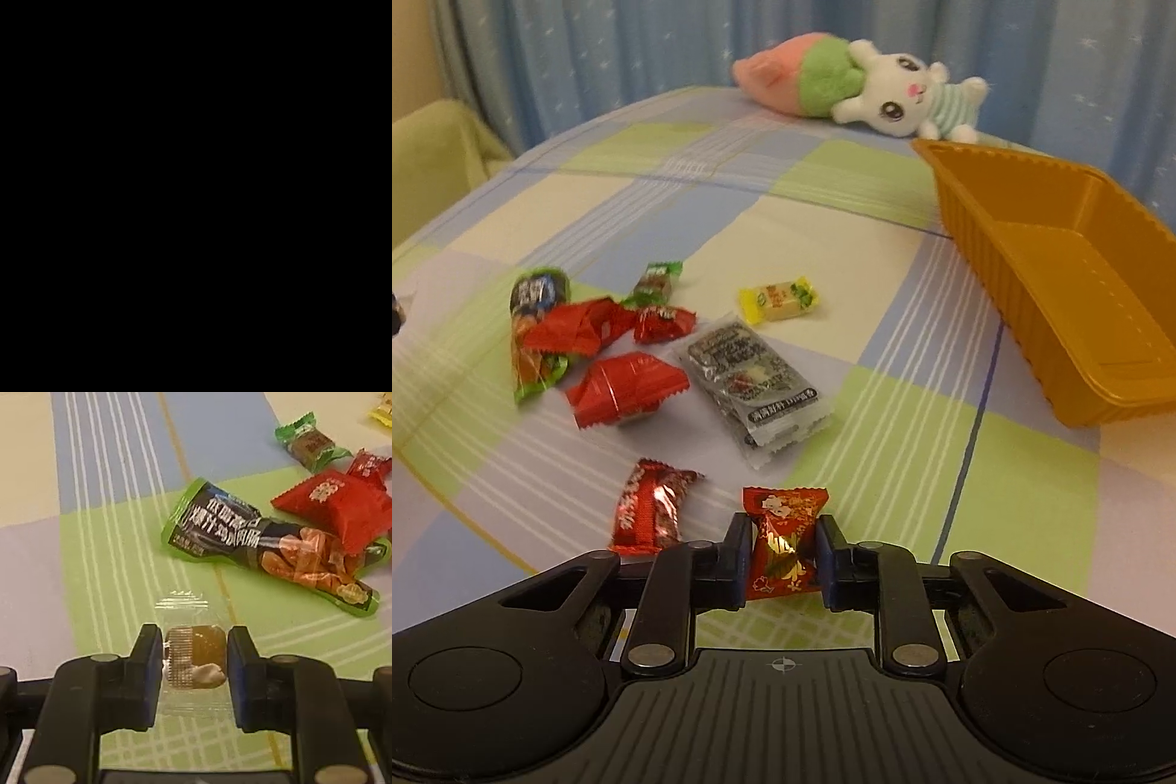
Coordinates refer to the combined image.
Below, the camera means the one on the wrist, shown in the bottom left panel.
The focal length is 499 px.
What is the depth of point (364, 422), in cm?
32.8
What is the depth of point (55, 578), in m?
0.251
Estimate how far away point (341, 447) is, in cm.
29.8
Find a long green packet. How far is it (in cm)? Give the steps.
Location: (263, 547)
Edges: (175, 508), (371, 592)
Apparent size = √((371 − 175)² + (592 − 508)²) = 213 px
Real size ≈ 10.8 cm
Distance from the camera = focal length × real size / apparent size = 499 × 10.8 / 213 = 25.3 cm
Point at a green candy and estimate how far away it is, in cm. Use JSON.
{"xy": [307, 440], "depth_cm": 29.7}
